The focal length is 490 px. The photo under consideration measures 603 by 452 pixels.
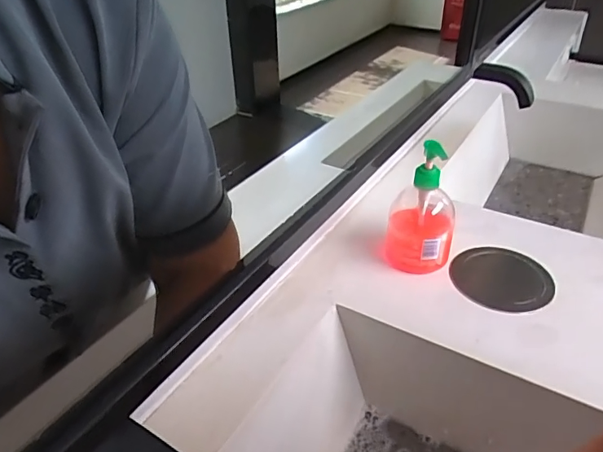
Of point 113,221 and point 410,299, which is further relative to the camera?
point 410,299

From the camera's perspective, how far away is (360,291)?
59.6 cm

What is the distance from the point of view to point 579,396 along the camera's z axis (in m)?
0.468

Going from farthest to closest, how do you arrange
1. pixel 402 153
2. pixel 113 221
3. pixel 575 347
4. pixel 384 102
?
pixel 384 102 > pixel 402 153 > pixel 575 347 > pixel 113 221

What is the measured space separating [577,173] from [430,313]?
822mm

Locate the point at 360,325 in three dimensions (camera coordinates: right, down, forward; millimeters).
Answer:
(71, 119, 584)

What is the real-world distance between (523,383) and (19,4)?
53.6cm

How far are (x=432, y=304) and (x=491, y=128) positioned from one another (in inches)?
31.67

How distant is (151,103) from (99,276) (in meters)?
0.149

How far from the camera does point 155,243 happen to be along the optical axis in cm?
41.4

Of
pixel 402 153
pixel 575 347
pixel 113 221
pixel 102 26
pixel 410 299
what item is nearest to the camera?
pixel 102 26

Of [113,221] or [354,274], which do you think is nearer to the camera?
[113,221]

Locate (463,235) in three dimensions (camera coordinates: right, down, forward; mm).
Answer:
(229, 14, 682)

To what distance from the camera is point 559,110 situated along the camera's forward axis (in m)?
1.101

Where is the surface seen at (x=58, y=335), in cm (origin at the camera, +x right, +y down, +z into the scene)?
(-18.7, 8.5, 38.2)

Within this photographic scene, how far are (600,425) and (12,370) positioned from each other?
20.49 inches

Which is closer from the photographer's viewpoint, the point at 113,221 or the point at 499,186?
the point at 113,221

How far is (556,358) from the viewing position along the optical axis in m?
0.502

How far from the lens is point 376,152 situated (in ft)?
3.380

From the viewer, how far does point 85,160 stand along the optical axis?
34.3cm

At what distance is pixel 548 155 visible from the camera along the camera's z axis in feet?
3.750

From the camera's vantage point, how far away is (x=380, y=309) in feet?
1.864

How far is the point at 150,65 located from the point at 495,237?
52.5cm
